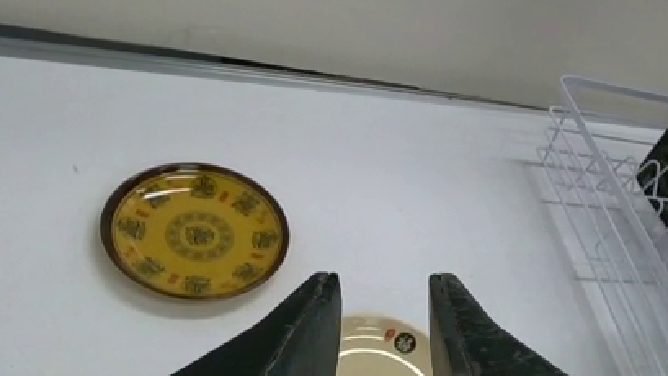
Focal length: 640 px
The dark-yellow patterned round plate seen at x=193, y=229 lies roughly 15.9 in from the fingertips.
